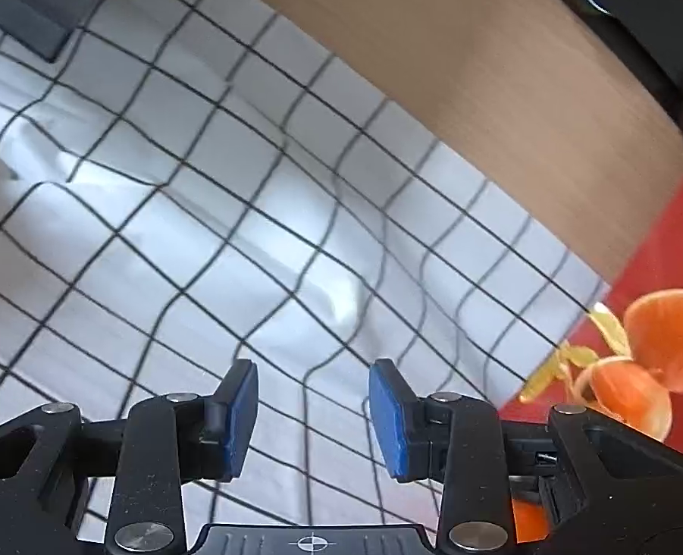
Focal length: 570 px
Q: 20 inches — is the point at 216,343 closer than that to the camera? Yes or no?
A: yes
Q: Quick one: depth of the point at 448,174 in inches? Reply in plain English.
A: Its depth is about 16 inches.
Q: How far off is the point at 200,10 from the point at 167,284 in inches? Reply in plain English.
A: About 7 inches, straight-line.
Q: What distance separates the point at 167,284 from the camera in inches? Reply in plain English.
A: It's 11 inches away.
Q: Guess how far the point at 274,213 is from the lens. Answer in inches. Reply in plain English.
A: It's 13 inches away.
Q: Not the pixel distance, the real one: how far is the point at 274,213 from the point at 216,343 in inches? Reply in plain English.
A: Looks like 3 inches.
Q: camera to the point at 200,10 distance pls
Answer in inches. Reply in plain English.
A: Estimated at 13 inches.
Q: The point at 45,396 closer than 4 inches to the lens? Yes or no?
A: no
